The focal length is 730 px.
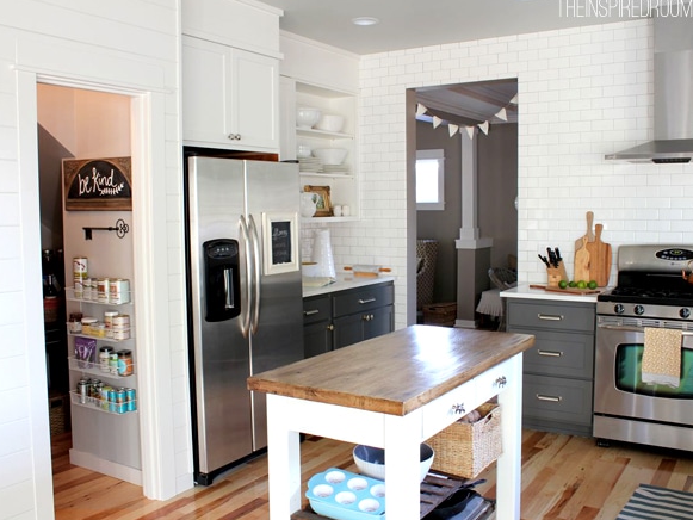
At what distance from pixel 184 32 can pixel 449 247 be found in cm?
616

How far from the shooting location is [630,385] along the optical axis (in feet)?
14.7

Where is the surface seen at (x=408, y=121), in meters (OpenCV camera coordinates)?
(0.50, -1.12, 5.86)

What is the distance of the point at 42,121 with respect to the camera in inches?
179

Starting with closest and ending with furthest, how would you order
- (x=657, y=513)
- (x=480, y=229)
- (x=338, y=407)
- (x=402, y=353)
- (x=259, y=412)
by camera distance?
(x=338, y=407) → (x=402, y=353) → (x=657, y=513) → (x=259, y=412) → (x=480, y=229)

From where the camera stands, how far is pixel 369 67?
5965mm

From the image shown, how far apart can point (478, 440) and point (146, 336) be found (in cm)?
188

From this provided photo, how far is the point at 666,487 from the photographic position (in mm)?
3949

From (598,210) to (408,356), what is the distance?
2903 millimetres

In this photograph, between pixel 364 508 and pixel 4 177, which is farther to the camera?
pixel 4 177

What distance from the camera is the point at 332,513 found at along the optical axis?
8.14 ft

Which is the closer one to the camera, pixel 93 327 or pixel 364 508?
pixel 364 508

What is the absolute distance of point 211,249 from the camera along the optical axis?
399 cm

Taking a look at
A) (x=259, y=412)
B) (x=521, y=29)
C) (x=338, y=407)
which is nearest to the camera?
(x=338, y=407)

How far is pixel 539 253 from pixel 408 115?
1.54 metres

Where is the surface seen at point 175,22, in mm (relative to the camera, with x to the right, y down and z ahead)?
(-893, -1246, 3823)

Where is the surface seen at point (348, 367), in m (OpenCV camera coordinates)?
(0.01, 0.38, 2.56)

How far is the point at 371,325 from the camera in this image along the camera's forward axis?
555cm

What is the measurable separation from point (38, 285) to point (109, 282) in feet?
2.39

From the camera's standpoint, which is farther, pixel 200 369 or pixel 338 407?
pixel 200 369

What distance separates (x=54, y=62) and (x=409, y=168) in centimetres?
323

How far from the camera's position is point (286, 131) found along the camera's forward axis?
16.9 feet

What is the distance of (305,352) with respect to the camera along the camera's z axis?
16.0 feet
